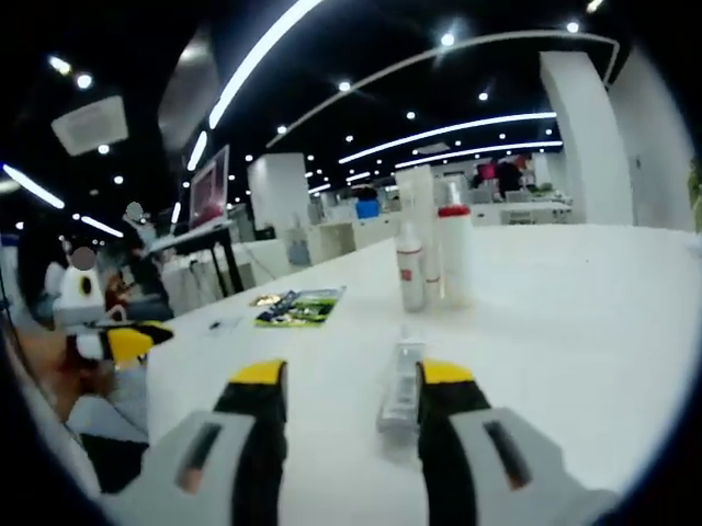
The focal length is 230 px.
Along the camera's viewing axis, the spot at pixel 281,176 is 4.44 meters out.
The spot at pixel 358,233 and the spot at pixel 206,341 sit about 2.97 meters from each other.
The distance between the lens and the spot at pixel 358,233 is 3.20 meters.
